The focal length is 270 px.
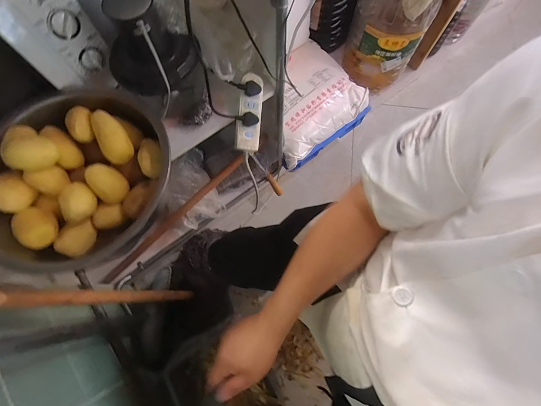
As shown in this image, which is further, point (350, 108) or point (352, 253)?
point (350, 108)

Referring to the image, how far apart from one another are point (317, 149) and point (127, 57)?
70.2 cm

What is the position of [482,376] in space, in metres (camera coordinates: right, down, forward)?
(0.194, 0.158, 0.245)

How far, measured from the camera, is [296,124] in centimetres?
99.7

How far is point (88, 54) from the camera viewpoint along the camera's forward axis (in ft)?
1.768

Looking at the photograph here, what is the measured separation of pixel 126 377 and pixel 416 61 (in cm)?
175.3

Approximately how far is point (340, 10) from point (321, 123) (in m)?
0.598

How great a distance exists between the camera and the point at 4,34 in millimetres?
426

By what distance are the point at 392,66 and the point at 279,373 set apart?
51.38 inches

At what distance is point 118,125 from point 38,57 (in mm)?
168

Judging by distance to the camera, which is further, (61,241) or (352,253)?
(61,241)

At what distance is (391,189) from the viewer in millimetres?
298

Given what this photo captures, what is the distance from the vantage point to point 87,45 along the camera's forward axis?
0.528 meters

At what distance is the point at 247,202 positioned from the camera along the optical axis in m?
1.171

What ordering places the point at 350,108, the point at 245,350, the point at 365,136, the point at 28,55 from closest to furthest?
1. the point at 245,350
2. the point at 28,55
3. the point at 350,108
4. the point at 365,136

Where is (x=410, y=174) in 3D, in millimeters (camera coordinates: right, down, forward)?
(146, -30, 279)

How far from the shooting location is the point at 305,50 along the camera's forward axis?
3.603 feet

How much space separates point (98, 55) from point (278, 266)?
656 millimetres

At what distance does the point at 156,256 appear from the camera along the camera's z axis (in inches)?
41.03

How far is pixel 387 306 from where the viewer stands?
0.975 ft

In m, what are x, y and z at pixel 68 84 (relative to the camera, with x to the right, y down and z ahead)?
(-0.399, -0.234, 0.532)

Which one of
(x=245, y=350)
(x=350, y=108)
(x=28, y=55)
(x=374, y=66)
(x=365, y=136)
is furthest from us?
(x=365, y=136)

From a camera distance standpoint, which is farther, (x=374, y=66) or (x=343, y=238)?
(x=374, y=66)
